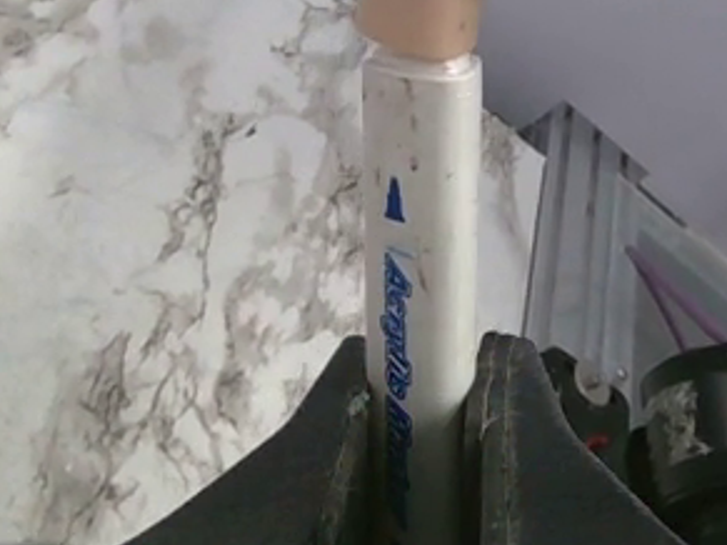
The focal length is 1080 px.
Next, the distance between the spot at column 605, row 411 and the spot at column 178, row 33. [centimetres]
31.3 cm

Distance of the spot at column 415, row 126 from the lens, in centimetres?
10.3 cm

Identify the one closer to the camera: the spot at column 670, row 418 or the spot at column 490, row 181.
the spot at column 670, row 418

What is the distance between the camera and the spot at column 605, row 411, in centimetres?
61.9 cm

